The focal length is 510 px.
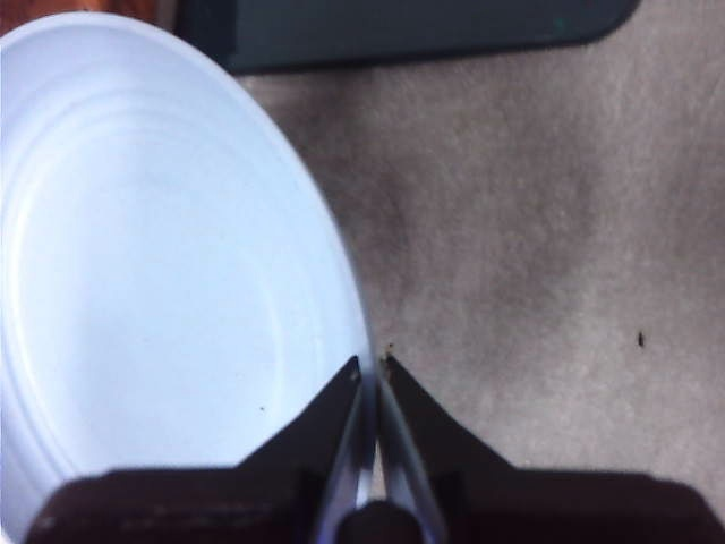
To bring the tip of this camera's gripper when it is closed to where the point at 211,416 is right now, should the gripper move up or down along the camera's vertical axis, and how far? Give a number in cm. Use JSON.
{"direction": "down", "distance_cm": 2.2}

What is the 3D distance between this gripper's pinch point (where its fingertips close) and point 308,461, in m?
0.044

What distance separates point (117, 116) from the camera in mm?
173

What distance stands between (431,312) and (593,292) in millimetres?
72

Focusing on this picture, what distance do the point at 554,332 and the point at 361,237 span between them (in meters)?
0.105

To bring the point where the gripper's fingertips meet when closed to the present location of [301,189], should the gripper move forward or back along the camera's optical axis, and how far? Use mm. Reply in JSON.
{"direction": "forward", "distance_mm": 24}

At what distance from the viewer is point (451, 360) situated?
24.0 centimetres

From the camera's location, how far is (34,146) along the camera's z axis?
7.31 inches

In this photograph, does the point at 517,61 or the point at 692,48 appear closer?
the point at 692,48

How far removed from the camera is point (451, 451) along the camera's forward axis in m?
0.085

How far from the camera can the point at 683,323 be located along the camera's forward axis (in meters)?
0.201

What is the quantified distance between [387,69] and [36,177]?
16.8cm

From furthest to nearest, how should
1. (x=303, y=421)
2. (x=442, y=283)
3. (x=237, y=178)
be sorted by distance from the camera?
(x=442, y=283) → (x=237, y=178) → (x=303, y=421)

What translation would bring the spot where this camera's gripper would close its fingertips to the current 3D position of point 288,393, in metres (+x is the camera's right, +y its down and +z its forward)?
(-0.028, 0.010, 0.042)

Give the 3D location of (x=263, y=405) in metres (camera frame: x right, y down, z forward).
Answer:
(-0.036, 0.045, 0.171)

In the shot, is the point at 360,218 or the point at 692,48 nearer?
the point at 692,48

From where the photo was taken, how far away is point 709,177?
0.200 m

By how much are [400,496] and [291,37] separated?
0.263 m

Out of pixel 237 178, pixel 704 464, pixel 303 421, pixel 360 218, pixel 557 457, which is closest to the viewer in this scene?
pixel 303 421

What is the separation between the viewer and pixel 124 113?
17.2 centimetres

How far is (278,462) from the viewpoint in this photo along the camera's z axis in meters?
0.080

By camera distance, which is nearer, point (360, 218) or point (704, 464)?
point (704, 464)

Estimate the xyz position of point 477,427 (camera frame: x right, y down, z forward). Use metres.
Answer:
(0.048, 0.072, 0.233)

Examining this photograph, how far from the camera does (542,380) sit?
0.222 meters

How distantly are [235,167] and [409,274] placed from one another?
0.117 meters

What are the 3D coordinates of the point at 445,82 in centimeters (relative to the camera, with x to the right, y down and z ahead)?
(3.6, -9.2, 25.1)

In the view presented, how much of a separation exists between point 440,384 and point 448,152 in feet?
0.367
